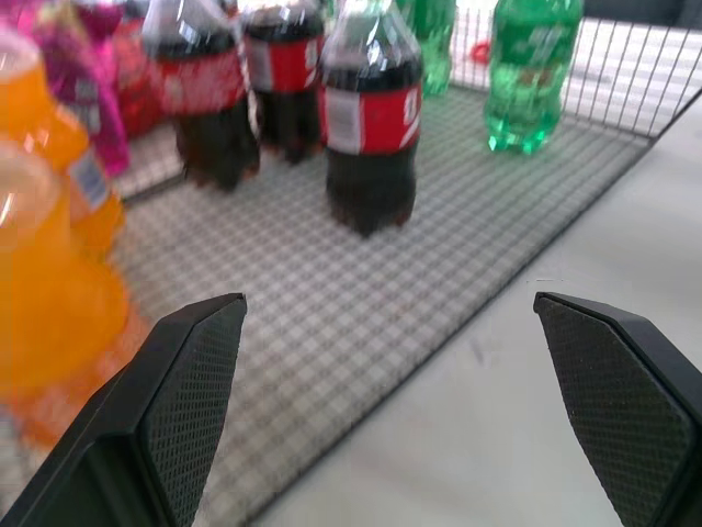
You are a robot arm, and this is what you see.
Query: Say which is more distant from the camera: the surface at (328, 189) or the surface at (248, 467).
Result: surface at (328, 189)
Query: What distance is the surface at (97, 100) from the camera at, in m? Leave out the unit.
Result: 0.367
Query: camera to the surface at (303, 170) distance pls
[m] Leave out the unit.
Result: 0.358
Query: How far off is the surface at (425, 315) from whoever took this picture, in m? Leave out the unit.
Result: 0.242
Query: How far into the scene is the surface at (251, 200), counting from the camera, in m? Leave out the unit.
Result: 0.334
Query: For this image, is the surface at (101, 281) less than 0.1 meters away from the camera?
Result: No
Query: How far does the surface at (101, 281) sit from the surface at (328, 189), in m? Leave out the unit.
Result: 0.159
